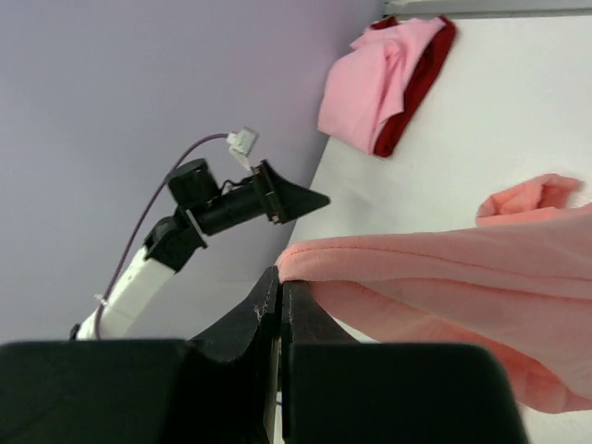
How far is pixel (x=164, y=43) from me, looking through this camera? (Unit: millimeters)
675

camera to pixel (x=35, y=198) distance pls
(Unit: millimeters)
692

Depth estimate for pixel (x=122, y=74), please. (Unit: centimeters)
67.0

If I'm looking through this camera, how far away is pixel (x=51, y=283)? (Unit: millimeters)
781

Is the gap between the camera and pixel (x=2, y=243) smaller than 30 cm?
No

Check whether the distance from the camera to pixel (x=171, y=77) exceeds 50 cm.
Yes

